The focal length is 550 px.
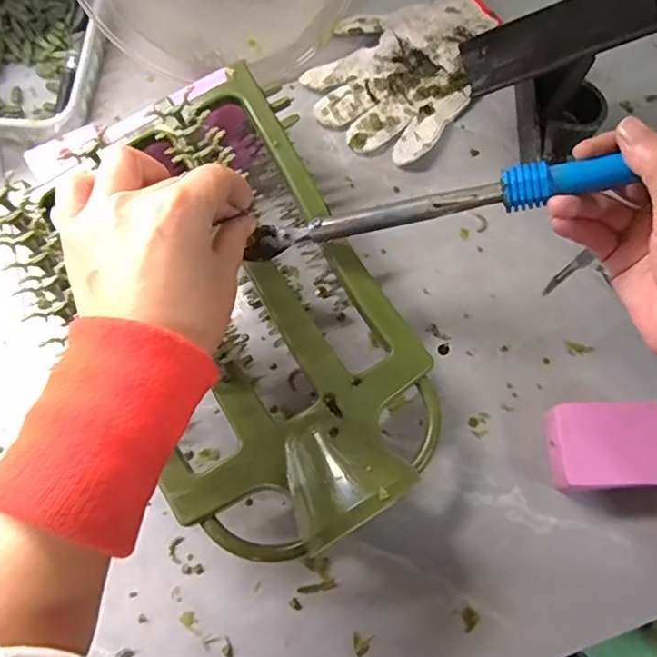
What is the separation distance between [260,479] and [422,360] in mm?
126

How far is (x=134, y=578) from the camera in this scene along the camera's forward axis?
35.4 cm

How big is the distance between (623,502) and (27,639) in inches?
13.66

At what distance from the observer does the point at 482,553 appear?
352 mm

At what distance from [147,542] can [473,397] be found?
0.784 ft

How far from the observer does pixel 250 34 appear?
48.5 centimetres

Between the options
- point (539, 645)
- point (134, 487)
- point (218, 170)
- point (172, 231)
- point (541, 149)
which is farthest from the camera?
point (541, 149)

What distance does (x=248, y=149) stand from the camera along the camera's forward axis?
1.423 feet

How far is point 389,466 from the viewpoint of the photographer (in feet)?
1.070

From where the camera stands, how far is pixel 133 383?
9.10 inches

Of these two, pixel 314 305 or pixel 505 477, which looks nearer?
pixel 505 477

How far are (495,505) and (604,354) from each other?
13.9 centimetres

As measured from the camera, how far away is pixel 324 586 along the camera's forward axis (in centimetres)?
34.7

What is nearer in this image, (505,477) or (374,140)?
(505,477)

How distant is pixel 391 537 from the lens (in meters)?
0.355

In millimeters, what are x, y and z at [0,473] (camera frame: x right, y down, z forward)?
(-123, 55, 211)

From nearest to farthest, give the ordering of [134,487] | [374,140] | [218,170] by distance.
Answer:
[134,487] < [218,170] < [374,140]

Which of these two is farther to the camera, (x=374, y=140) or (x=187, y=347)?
(x=374, y=140)

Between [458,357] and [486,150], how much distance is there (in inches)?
7.59

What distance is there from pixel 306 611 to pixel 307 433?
4.47 inches

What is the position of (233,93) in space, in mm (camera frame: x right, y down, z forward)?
(-66, -163, 387)

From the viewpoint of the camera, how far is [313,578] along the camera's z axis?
34.8 centimetres

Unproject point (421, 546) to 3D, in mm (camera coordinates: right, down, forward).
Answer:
(60, 141, 353)
